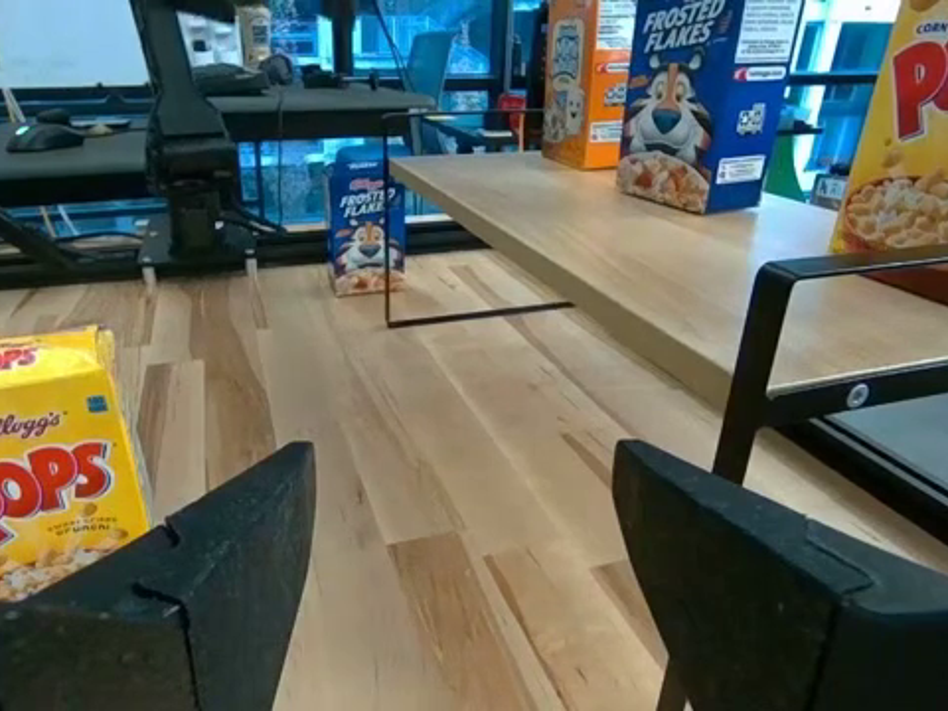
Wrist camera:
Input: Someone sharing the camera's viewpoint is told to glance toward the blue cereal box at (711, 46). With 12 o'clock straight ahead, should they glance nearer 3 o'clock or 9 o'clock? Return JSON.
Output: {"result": "3 o'clock"}
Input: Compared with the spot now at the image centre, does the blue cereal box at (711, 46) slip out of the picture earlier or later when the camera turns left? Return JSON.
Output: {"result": "earlier"}
